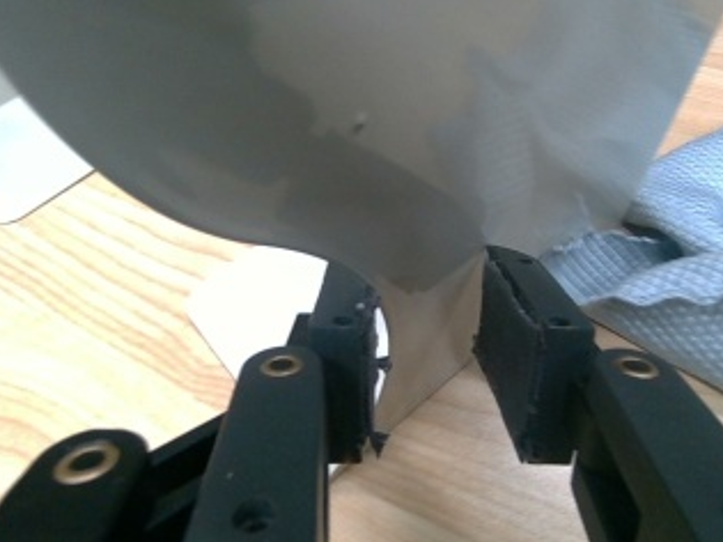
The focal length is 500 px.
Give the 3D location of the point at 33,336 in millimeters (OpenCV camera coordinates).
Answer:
(-116, 23, 182)

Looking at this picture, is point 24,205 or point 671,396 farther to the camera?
point 24,205

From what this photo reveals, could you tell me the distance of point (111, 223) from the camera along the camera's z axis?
0.209 metres

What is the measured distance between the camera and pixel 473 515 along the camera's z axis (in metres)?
0.132

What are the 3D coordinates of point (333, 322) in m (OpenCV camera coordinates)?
(-0.004, 0.008, 0.080)

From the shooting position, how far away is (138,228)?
206 millimetres

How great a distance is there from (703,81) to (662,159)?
3.03 inches

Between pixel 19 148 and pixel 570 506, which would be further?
pixel 19 148

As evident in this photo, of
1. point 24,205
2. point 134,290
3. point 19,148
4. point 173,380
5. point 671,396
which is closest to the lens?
point 671,396

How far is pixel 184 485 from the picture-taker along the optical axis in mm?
66

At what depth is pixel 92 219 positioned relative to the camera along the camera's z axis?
0.212m

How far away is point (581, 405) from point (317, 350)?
1.62 inches

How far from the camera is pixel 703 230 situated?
5.88 inches

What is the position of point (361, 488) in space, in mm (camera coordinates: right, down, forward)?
(0, 61, 139)

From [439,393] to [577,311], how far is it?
8.1cm

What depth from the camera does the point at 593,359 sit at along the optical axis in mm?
72

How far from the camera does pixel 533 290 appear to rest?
0.086 m

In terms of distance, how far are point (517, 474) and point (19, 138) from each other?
26.6 cm

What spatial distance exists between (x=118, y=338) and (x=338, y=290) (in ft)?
0.394

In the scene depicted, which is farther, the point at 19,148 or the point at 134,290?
the point at 19,148

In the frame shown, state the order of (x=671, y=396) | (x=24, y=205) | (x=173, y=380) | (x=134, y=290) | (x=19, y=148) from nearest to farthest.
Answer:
(x=671, y=396), (x=173, y=380), (x=134, y=290), (x=24, y=205), (x=19, y=148)

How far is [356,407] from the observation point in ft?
0.263

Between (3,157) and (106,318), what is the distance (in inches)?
4.72
